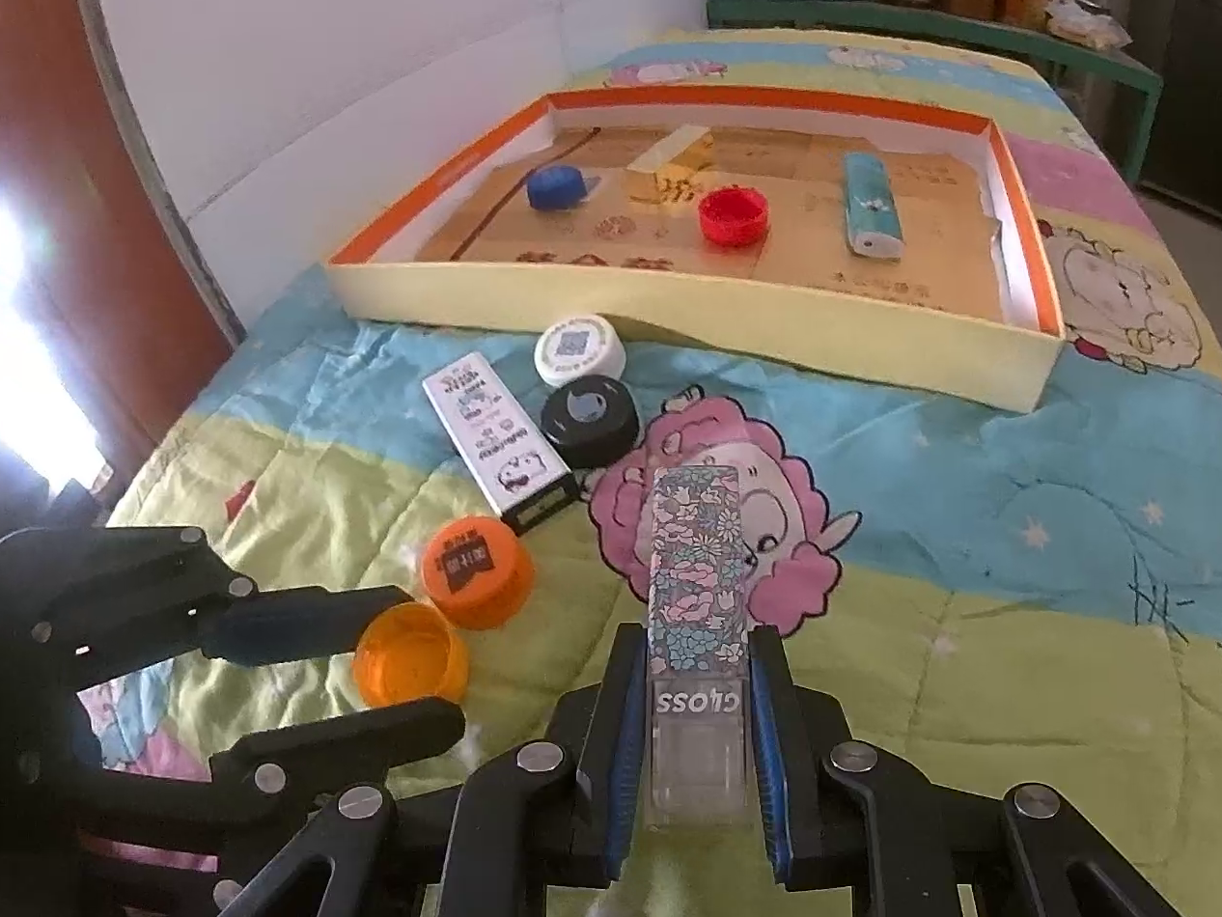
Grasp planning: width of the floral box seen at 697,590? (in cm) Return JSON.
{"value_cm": 1.9}
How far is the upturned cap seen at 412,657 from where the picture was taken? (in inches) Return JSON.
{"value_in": 5.3}
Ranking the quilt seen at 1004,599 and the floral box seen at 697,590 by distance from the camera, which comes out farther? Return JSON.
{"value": "quilt"}
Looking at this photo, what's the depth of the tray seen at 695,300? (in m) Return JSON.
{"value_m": 0.187}
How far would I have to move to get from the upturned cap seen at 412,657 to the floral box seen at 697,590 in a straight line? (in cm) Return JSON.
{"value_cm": 7.7}
